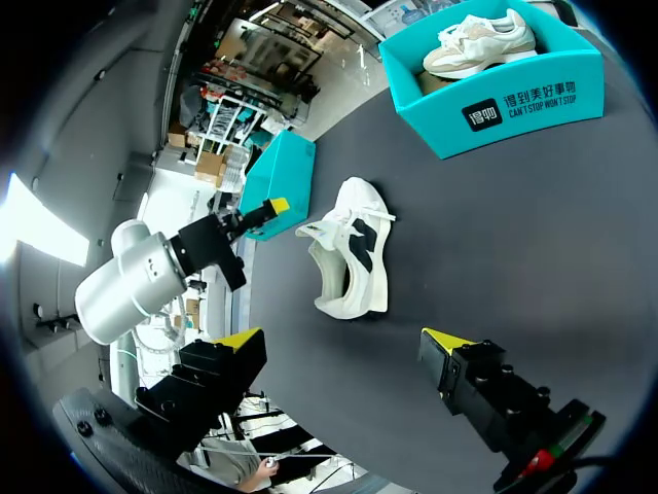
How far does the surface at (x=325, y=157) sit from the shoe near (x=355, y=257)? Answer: about 430 millimetres
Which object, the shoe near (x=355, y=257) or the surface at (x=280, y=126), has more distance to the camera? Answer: the surface at (x=280, y=126)
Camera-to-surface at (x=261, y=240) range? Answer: about 891 millimetres
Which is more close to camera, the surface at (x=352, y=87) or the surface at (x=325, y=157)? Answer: the surface at (x=325, y=157)
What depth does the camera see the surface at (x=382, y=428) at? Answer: about 318 millimetres
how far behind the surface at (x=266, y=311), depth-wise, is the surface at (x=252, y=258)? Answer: about 230 millimetres
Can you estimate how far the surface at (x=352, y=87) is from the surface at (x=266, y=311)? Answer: about 2664 millimetres
